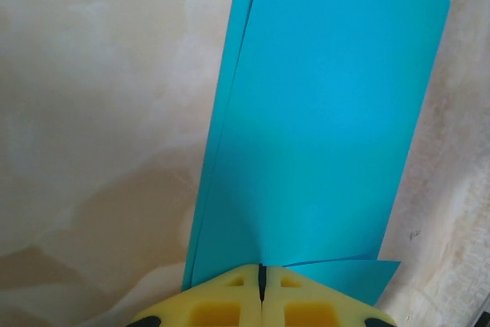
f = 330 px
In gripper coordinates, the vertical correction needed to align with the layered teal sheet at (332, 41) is 6.2 cm up.
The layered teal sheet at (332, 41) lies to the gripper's right.
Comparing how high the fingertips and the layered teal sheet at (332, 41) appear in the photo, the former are lower.
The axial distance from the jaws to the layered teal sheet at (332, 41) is 3.1 cm.
